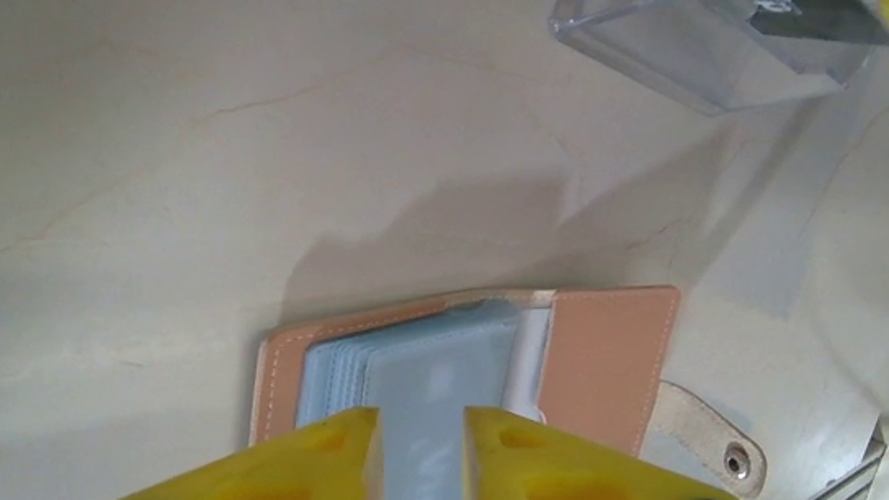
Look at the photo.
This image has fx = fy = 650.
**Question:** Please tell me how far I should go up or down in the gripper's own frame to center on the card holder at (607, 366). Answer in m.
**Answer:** 0.080 metres down

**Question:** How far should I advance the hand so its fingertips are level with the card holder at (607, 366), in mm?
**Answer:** 110 millimetres

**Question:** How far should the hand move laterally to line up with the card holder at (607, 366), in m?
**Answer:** 0.067 metres to the right

